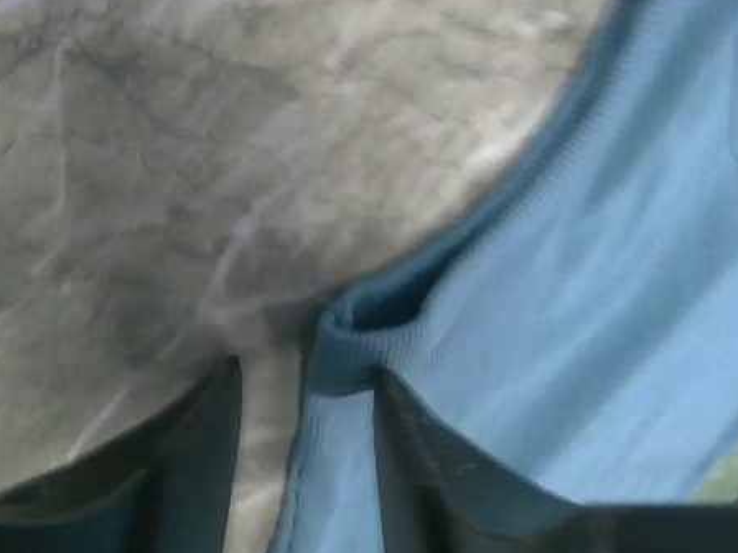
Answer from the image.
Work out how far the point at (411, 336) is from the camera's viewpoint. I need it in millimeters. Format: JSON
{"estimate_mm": 172}
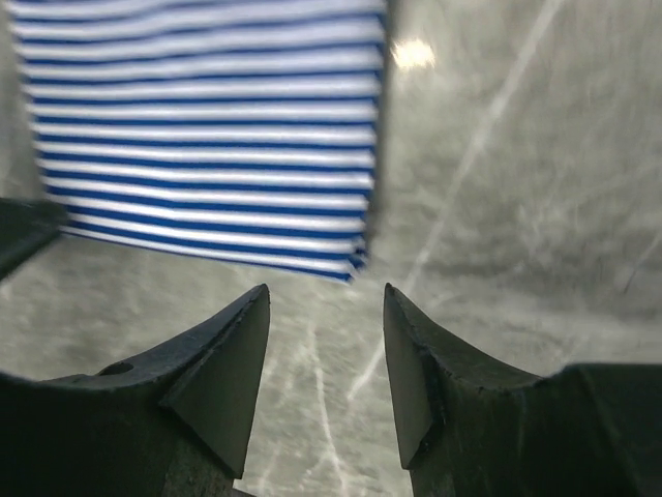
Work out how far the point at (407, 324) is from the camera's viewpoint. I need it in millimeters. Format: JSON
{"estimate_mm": 104}
